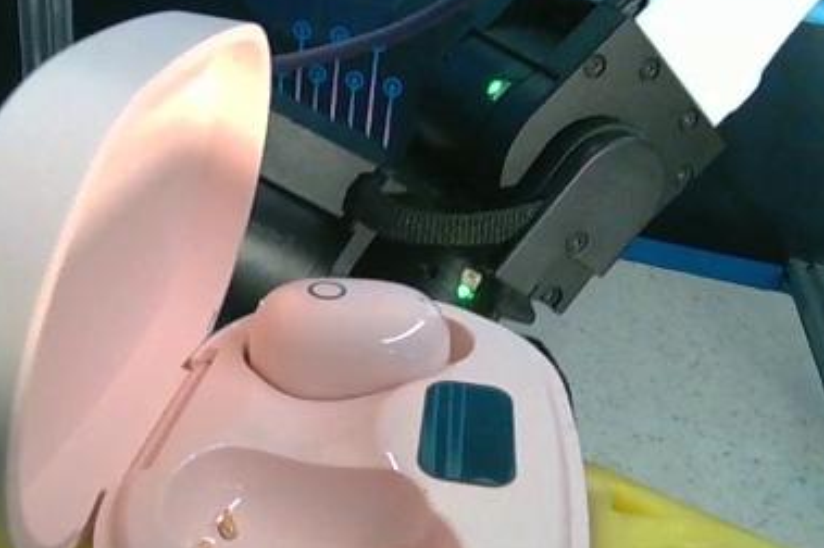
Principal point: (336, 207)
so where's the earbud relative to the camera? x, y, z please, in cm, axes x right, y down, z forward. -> [0.2, 1.3, 8.5]
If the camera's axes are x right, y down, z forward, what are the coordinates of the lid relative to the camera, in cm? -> [-2.2, 0.7, 7.9]
